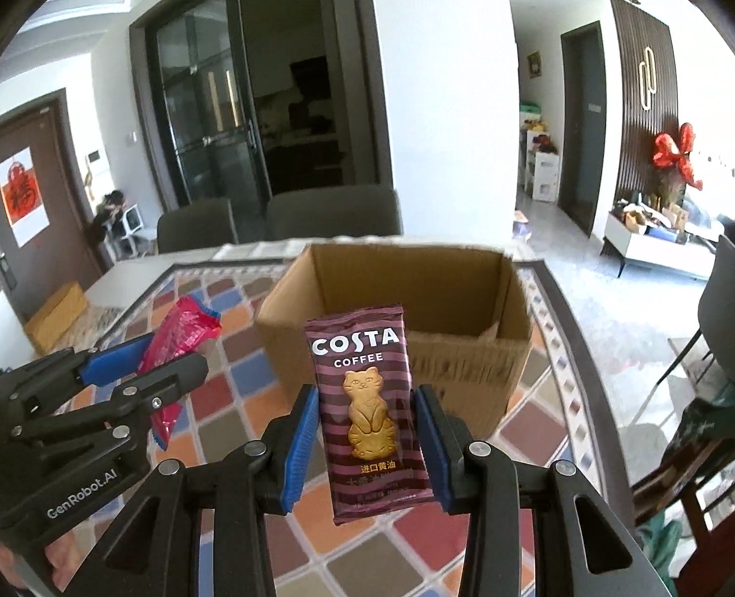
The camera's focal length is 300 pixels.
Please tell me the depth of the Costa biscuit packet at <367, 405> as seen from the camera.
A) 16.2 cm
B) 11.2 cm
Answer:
B
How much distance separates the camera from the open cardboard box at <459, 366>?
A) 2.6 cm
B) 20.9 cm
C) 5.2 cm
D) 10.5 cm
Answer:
B
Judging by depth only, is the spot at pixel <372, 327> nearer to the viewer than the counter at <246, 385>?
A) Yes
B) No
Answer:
A
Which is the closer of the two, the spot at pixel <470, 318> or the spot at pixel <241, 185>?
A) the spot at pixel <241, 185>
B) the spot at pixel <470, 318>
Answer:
B
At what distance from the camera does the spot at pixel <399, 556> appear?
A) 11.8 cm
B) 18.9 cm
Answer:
B
